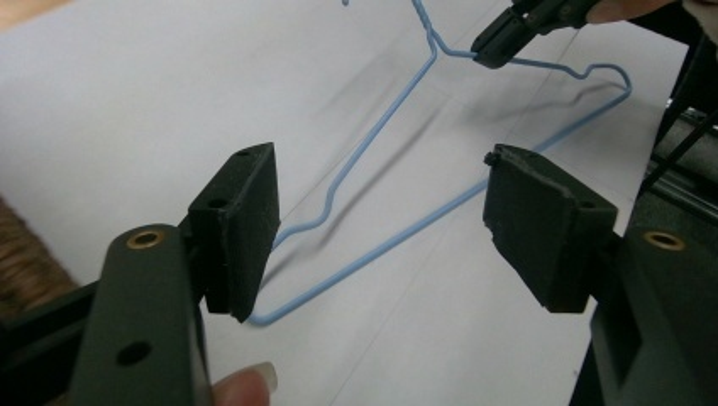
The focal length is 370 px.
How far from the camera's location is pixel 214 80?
303mm

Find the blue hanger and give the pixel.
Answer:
[376,254]

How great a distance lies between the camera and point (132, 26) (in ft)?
1.070

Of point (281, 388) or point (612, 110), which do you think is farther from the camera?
point (612, 110)

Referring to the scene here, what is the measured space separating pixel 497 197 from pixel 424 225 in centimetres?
15.0

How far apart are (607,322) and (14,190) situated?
1.035ft

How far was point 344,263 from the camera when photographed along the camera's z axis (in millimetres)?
234

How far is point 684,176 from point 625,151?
0.962 metres

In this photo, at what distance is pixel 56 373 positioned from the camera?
2.49 inches

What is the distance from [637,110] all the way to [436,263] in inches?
10.39

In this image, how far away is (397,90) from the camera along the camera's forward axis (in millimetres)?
321

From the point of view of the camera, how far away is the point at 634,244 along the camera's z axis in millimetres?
69

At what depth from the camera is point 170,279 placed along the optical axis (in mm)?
64

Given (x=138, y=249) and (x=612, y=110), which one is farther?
(x=612, y=110)

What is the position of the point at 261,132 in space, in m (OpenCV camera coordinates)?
(-0.074, -0.054, 0.280)

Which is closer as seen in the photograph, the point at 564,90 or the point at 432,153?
the point at 432,153

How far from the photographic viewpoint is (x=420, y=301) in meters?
0.226

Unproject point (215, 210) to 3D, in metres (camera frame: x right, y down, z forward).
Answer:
(-0.029, 0.002, 0.075)
